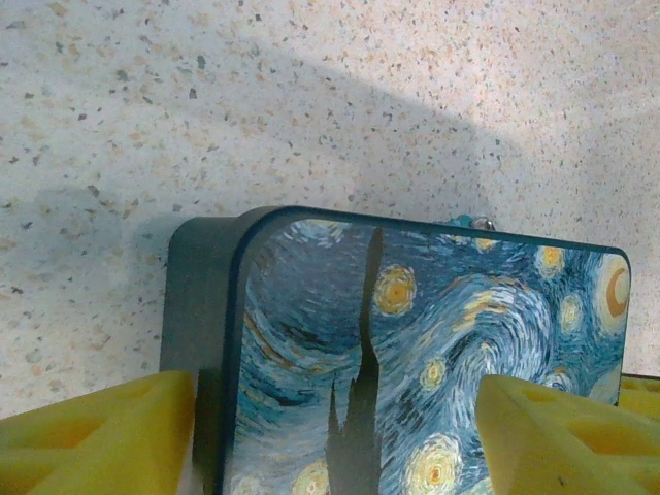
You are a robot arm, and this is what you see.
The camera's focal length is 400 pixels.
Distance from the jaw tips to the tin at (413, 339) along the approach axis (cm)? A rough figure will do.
1cm forward.
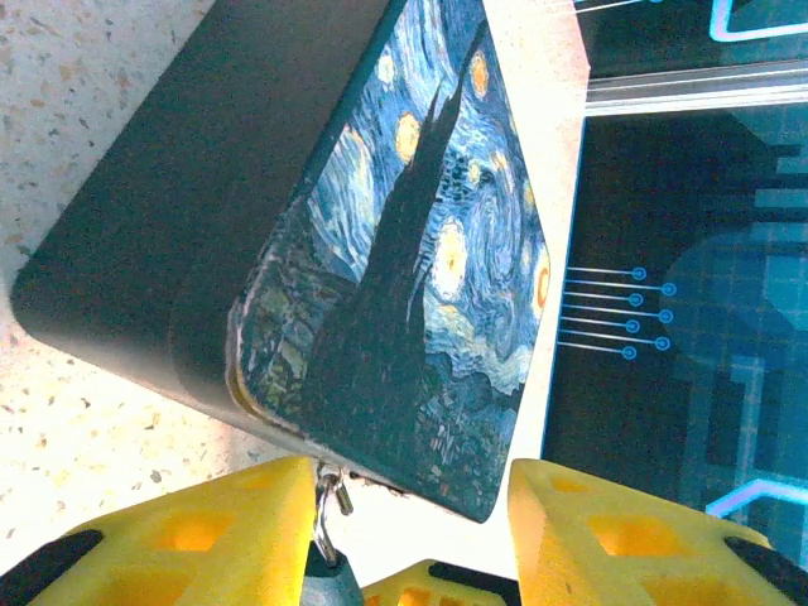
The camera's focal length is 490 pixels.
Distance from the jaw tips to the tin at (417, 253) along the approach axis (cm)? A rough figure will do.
4cm forward.
